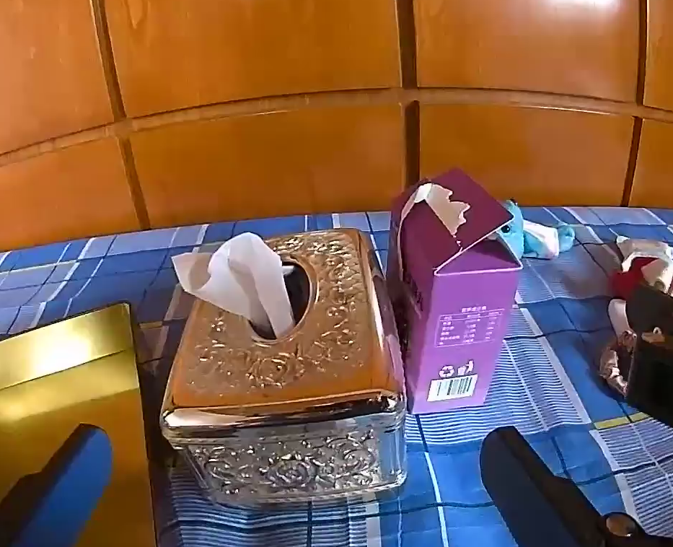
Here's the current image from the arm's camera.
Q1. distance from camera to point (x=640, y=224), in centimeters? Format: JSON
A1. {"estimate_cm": 55.8}

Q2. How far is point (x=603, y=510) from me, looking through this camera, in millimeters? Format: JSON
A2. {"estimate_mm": 214}

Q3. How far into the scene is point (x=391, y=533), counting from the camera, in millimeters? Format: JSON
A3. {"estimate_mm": 219}

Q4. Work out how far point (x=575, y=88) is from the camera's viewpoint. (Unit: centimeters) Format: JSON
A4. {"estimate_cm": 53.8}

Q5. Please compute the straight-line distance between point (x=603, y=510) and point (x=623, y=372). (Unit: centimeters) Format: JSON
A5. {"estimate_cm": 13.5}

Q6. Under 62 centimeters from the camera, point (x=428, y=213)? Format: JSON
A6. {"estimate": true}

